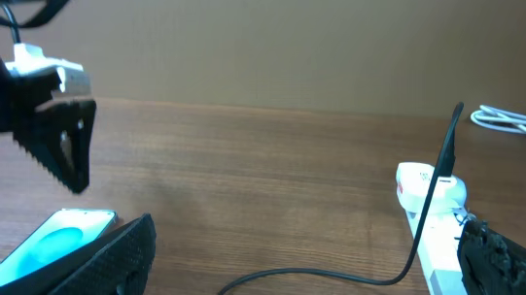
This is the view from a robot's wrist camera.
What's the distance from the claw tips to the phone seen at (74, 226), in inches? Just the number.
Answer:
13.3
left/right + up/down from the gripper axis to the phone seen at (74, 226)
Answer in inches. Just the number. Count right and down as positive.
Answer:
(-9.5, 6.4)
